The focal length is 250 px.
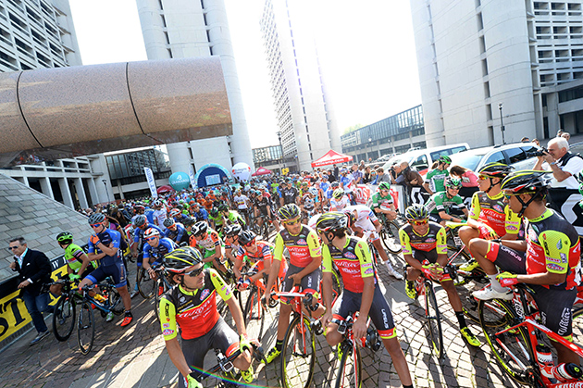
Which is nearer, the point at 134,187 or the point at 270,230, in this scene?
the point at 270,230

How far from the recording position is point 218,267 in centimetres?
562

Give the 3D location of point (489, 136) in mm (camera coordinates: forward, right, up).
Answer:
(32969, 26686, 7713)

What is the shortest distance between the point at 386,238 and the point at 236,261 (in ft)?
15.7

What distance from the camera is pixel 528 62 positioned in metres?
29.2

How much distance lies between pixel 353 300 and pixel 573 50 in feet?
184

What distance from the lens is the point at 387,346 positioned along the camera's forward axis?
2.81m

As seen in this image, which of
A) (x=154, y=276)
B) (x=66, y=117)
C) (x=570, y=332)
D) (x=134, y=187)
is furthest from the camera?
(x=134, y=187)

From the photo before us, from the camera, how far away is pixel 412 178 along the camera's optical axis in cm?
745

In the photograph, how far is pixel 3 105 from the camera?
4012 mm

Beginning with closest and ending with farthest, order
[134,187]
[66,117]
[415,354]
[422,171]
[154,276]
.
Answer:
[415,354] < [66,117] < [154,276] < [422,171] < [134,187]

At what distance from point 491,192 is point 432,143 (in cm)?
4252

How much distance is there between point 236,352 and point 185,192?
2641cm

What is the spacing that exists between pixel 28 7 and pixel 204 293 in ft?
176

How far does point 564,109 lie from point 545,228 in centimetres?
4734

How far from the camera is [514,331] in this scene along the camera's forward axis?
2883 millimetres

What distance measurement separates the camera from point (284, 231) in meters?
4.30

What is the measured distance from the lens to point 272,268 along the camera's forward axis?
12.9ft

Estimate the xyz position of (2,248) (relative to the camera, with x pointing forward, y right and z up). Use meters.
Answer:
(6.25, -7.37, -1.39)

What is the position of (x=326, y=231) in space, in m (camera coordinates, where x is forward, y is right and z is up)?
(3.03, 0.43, -0.47)

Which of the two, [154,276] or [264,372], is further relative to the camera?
[154,276]

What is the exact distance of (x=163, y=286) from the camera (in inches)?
223

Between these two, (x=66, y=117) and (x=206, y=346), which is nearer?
(x=206, y=346)
